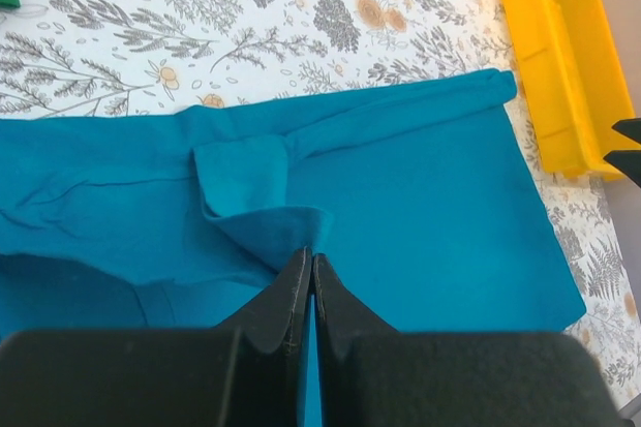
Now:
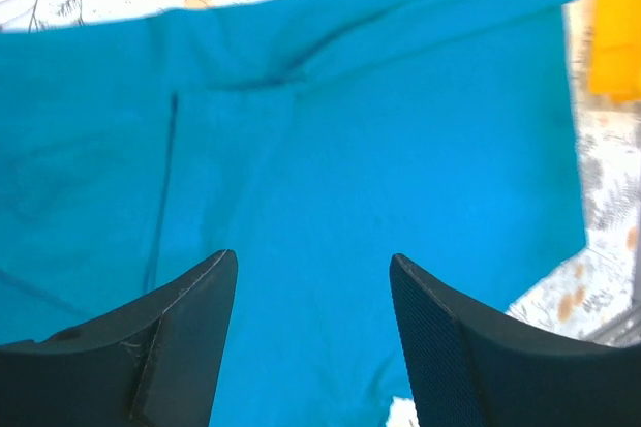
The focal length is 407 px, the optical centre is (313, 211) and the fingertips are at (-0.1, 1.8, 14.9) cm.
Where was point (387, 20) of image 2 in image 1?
[358, 114]
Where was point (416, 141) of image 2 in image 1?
[399, 208]
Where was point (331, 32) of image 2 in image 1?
[315, 123]
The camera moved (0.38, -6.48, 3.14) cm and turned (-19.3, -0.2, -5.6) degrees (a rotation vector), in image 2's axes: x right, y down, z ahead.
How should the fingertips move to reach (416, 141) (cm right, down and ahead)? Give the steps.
In image 1: (399, 208)
Lens distortion: small
Without the rotation = (399, 208) rotated by (19.3, 0.2, 5.6) degrees = (412, 75)
Disparity in y = 75 − 141 = -66 px
Pixels from centre = 75 − 211 = -136 px
Depth = (focal length × move down − pixels from centre × move ahead) ÷ disparity = (407 × (-6.48) − (-136) × 3.14) ÷ (-66) = (-2637.36 − (-427.04)) ÷ (-66) = -2210.32 ÷ (-66) = 33.5 cm
Right of the camera = (x − centre x) × depth ÷ focal length = (416 − 313) × 33.5 ÷ 407 = 8.5 cm
Down from the camera = (y − centre y) × depth ÷ focal length = (141 − 211) × 33.5 ÷ 407 = -5.8 cm
From the fingertips = (right, down, depth) − fingertips = (8.5, -5.8, 33.5) − (-0.1, 1.8, 14.9) = (8.6, -7.6, 18.6) cm
Would closing now pinch that exact spot? no
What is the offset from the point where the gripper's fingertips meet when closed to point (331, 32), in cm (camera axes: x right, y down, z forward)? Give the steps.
In image 1: (315, 123)
Lens distortion: small
Without the rotation = (315, 123) rotated by (19.3, 0.2, 5.6) degrees = (334, -37)
Disparity in y = -37 − 32 = -69 px
Pixels from centre = -37 − 211 = -248 px
Depth = (focal length × move down − pixels from centre × move ahead) ÷ disparity = (407 × (-6.48) − (-248) × 3.14) ÷ (-69) = (-2637.36 − (-778.72)) ÷ (-69) = -1858.64 ÷ (-69) = 26.9 cm
Right of the camera = (x − centre x) × depth ÷ focal length = (331 − 313) × 26.9 ÷ 407 = 1.2 cm
Down from the camera = (y − centre y) × depth ÷ focal length = (32 − 211) × 26.9 ÷ 407 = -11.8 cm
From the fingertips = (right, down, depth) − fingertips = (1.2, -11.8, 26.9) − (-0.1, 1.8, 14.9) = (1.3, -13.6, 12.0) cm
Would closing now pinch that exact spot? no
